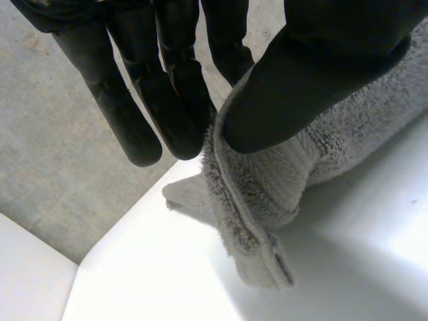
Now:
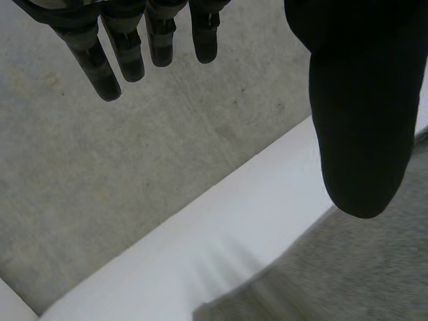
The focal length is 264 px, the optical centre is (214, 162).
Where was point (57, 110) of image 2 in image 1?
[46, 71]
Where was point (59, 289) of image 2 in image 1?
[90, 240]
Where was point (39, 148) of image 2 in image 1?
[38, 112]
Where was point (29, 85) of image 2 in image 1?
[11, 49]
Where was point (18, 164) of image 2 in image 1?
[22, 131]
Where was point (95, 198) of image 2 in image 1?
[103, 153]
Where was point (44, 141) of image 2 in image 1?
[41, 104]
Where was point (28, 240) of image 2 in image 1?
[50, 200]
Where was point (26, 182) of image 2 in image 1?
[34, 147]
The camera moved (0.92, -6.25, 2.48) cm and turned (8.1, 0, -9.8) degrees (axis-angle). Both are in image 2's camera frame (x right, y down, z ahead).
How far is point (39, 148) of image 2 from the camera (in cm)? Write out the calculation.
In image 1: (38, 112)
Lens distortion: small
With the camera's turn undone = (38, 112) rotated by (-8.1, 0, 9.8) degrees = (50, 121)
Shift in y = 121 - 148 = -27 px
Pixels from centre = 121 - 162 = -41 px
Depth = (focal length * move down - pixels from centre * move ahead) / shift = (264 * (-6.25) - (-41) * 2.48) / (-27) = (-1650 - (-101.68)) / (-27) = -1548.32 / (-27) = 57.3 cm
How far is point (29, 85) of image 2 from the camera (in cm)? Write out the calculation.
In image 1: (11, 49)
Lens distortion: small
With the camera's turn undone = (11, 49) rotated by (-8.1, 0, 9.8) degrees = (40, 60)
Shift in y = 60 - 85 = -25 px
Pixels from centre = 60 - 162 = -102 px
Depth = (focal length * move down - pixels from centre * move ahead) / shift = (264 * (-6.25) - (-102) * 2.48) / (-25) = (-1650 - (-252.96)) / (-25) = -1397.04 / (-25) = 55.9 cm
